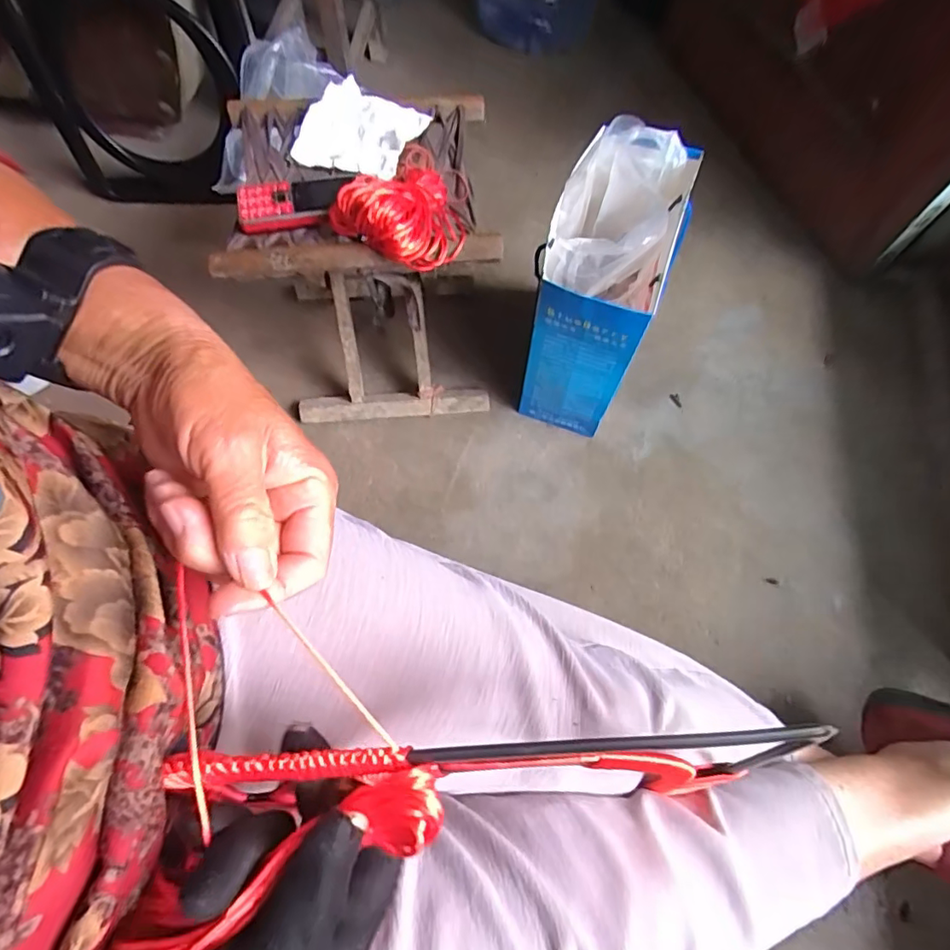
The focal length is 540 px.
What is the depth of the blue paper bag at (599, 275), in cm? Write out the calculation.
Edge pixels: (656, 127), (547, 423)
Physical span: about 40.5 cm
Span in the image = sqrt((656 - 547)^2 + (423 - 127)^2) = 315 px
Depth = focal length * physical span / span in the image = 540 * 40.5 / 315 = 69.4 cm
